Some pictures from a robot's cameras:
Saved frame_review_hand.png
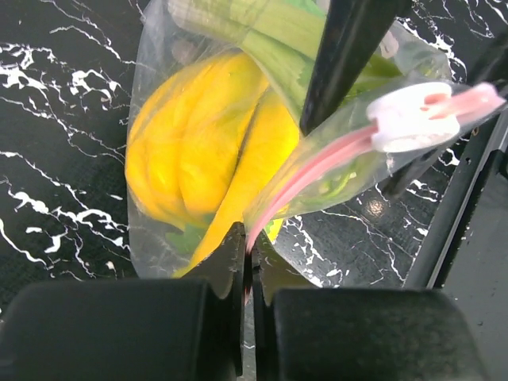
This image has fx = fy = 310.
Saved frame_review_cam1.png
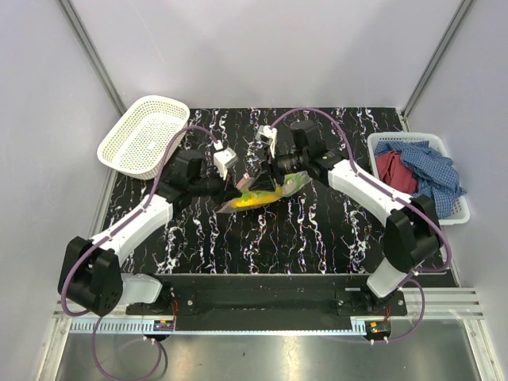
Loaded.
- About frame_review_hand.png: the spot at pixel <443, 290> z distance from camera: 343 mm
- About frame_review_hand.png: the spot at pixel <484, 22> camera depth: 443 mm
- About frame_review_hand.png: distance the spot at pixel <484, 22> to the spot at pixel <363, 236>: 380 mm
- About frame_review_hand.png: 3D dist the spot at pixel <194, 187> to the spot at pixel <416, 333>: 178 mm
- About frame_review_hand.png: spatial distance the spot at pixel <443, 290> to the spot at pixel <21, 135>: 450 mm
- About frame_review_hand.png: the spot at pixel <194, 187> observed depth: 199 mm
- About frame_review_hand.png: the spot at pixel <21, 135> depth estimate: 267 mm
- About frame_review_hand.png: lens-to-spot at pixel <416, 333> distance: 31 mm
